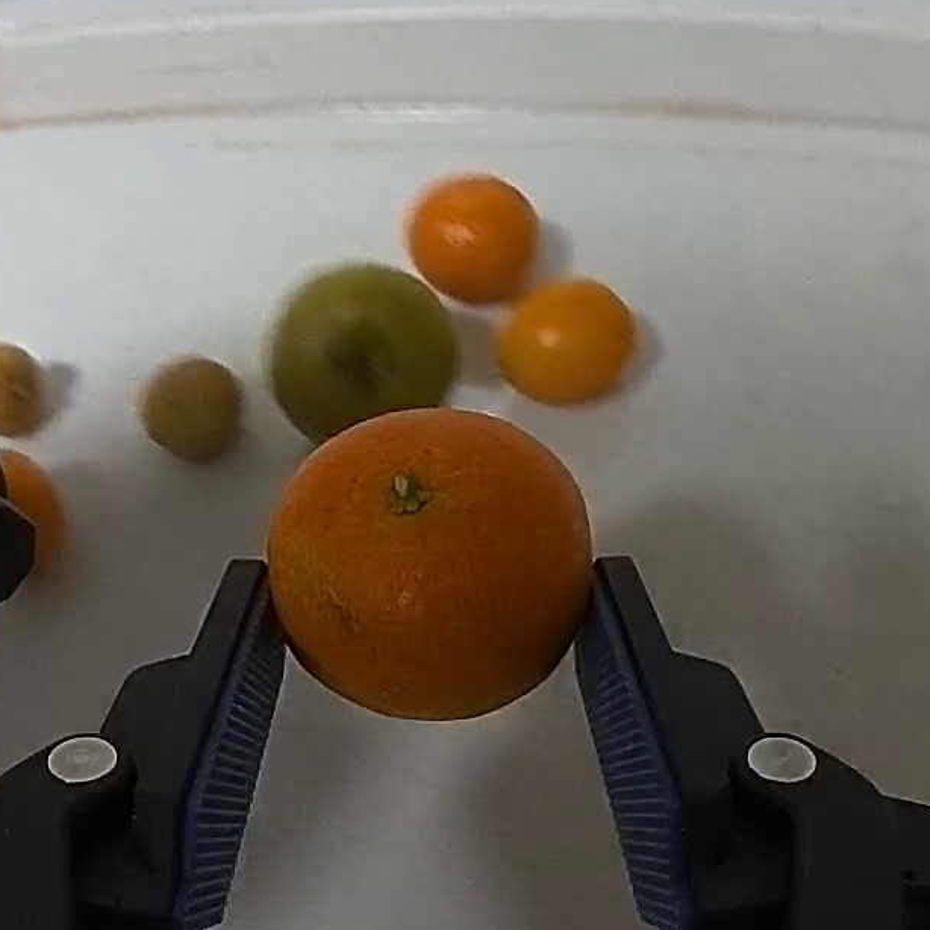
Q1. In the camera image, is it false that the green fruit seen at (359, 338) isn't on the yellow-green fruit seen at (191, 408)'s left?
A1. no

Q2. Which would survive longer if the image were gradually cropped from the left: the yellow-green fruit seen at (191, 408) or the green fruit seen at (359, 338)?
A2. the green fruit

